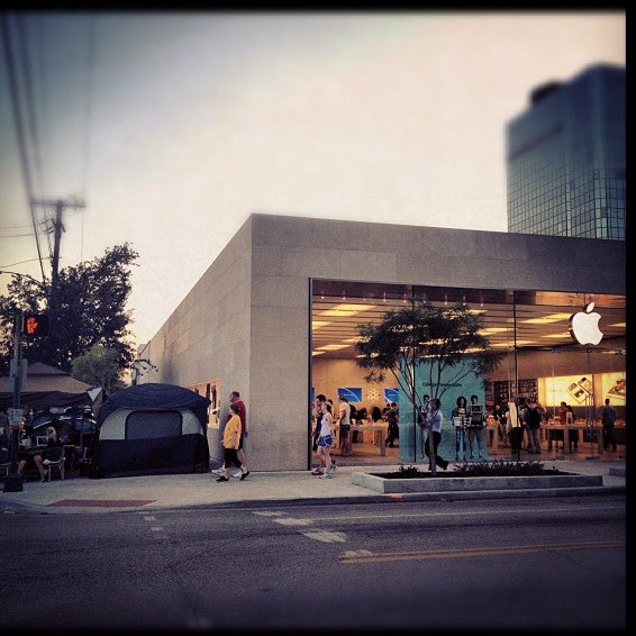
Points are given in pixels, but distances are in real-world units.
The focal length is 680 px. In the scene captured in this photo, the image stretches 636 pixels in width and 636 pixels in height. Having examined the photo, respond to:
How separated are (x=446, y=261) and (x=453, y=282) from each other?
681 mm

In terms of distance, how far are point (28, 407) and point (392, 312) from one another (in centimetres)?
1665

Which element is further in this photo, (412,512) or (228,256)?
(228,256)

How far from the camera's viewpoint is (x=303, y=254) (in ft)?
63.6

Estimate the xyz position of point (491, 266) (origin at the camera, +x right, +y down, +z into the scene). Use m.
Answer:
(5.40, -1.59, 21.35)

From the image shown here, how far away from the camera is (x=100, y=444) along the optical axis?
17.2 metres

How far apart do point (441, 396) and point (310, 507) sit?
27.1 ft

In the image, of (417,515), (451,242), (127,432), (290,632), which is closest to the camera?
(290,632)

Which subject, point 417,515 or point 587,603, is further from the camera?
point 417,515

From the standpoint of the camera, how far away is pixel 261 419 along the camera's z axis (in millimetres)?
18299

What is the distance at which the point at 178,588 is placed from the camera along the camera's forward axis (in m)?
6.15

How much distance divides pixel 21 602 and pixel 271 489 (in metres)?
8.86

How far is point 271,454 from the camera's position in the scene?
18.2 m

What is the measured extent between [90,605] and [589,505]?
9.59m

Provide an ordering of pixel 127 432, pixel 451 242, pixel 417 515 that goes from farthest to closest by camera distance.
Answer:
pixel 451 242 → pixel 127 432 → pixel 417 515

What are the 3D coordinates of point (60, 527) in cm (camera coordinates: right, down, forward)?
(-380, 309, 1001)

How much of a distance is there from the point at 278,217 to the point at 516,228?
1586 centimetres

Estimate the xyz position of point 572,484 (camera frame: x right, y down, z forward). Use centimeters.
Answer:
(538, 353, 1454)

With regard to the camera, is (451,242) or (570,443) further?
(570,443)

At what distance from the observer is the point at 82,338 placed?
42346mm

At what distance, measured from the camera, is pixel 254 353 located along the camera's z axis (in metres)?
18.6

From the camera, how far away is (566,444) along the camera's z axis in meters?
24.4

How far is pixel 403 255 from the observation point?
20.4m
